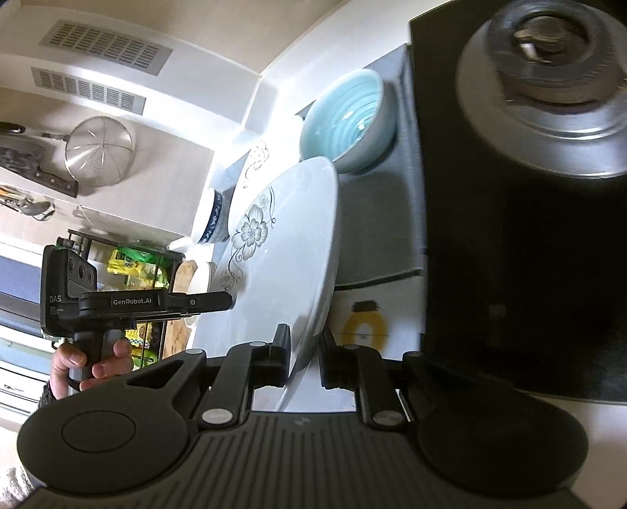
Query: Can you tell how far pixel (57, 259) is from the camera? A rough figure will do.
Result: 0.20 m.
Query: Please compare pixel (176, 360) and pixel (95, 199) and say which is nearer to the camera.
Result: Pixel (176, 360).
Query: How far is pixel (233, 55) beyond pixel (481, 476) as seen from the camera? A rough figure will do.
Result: 0.45 m.
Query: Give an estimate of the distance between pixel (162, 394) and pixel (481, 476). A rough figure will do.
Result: 0.07 m.
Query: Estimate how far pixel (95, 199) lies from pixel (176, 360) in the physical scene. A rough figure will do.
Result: 0.58 m.
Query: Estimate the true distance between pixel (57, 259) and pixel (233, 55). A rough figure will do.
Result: 0.51 m.
